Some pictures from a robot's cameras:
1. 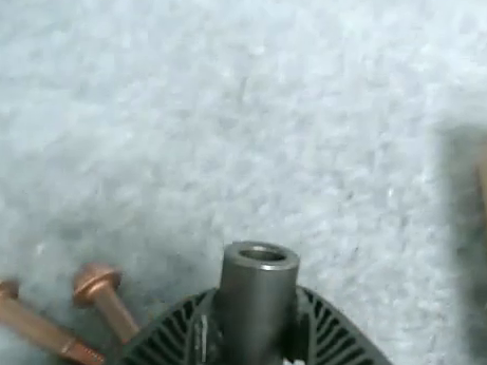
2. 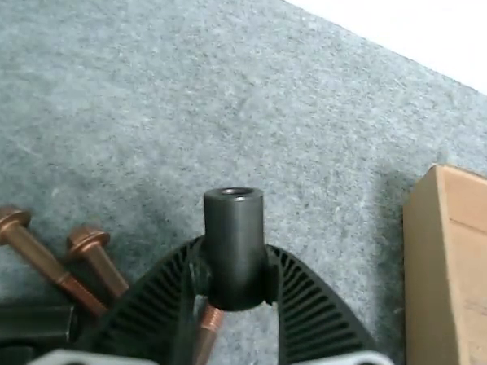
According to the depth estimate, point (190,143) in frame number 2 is 9.3in from the camera.
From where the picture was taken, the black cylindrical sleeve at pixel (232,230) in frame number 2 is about 4.4in away.
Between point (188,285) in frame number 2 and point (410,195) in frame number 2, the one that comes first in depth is point (188,285) in frame number 2.
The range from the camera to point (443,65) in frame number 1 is 11.4in.
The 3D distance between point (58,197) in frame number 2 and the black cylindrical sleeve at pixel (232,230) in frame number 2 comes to 4.8in.
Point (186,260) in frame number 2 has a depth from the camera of 4.4in.
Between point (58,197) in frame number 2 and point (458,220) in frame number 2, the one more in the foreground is point (58,197) in frame number 2.
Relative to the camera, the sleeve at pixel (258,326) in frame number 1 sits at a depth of 4.4in.
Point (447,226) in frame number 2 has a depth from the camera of 7.4in.
